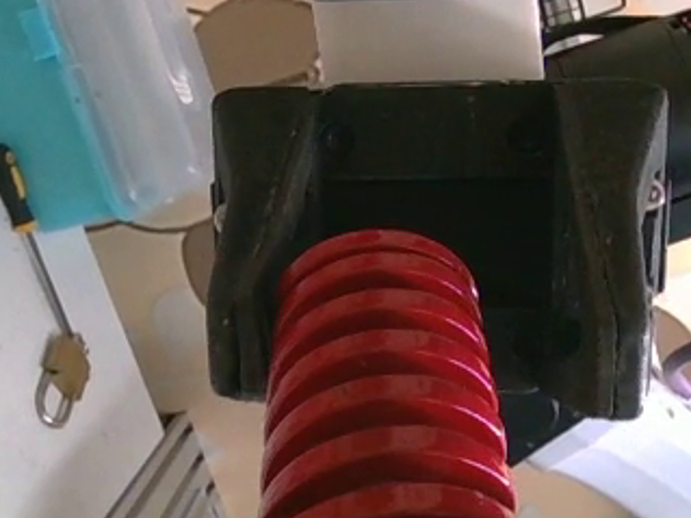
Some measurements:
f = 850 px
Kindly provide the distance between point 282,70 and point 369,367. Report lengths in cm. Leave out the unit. 63.3
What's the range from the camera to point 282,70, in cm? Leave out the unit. 71.4
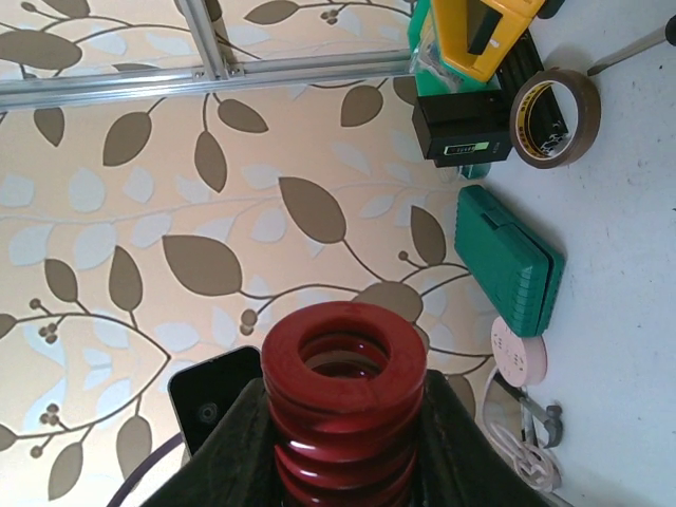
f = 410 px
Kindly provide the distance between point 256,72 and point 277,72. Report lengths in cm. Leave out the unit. 3.7
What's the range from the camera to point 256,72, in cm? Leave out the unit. 71.8
